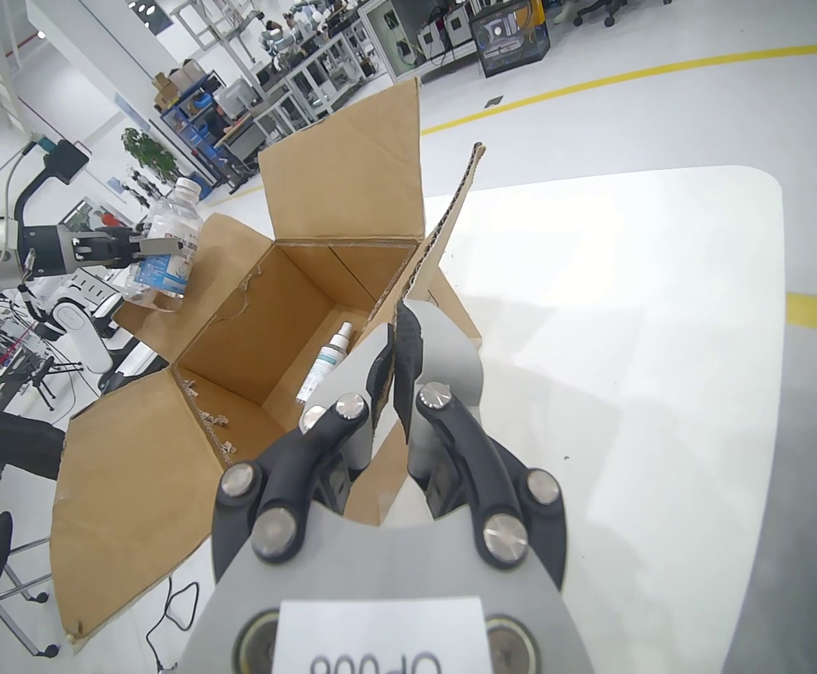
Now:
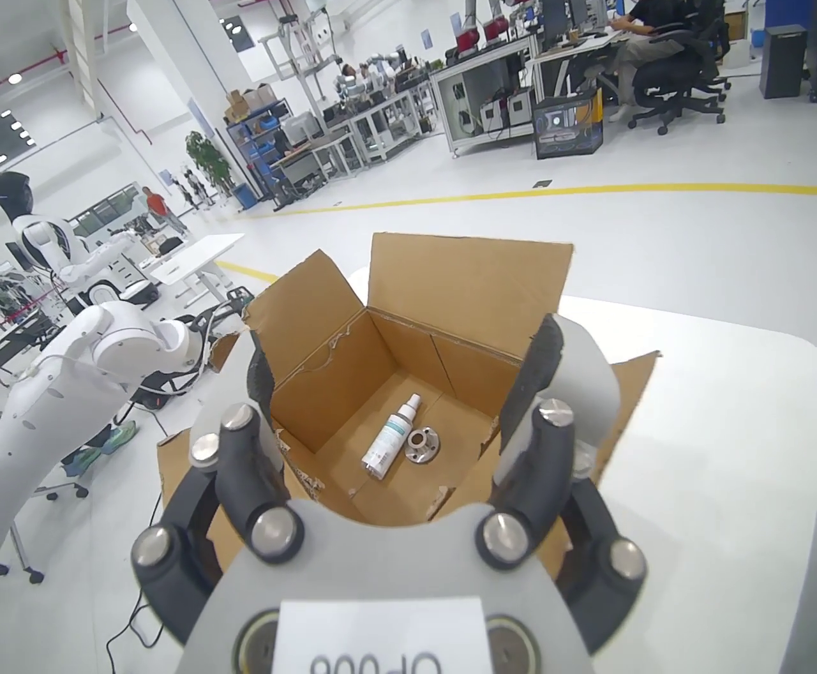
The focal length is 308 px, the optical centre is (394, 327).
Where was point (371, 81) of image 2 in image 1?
[299, 30]
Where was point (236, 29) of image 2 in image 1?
[150, 10]
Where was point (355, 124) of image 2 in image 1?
[292, 80]
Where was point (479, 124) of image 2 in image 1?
[419, 52]
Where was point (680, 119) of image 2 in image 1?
[626, 6]
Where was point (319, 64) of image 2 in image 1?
[240, 24]
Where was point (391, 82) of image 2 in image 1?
[323, 28]
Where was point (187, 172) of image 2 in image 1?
[135, 174]
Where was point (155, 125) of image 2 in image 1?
[90, 133]
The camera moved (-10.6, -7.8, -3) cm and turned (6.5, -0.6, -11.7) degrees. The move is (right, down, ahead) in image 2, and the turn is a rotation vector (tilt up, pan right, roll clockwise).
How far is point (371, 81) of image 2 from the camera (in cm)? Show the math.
Match in image 1: (299, 30)
Lens distortion: too large to triangulate
Depth by eye ≈ 469.4 cm
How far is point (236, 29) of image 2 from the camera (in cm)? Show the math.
Match in image 1: (150, 10)
Lens distortion: too large to triangulate
Depth by eye ≈ 535.9 cm
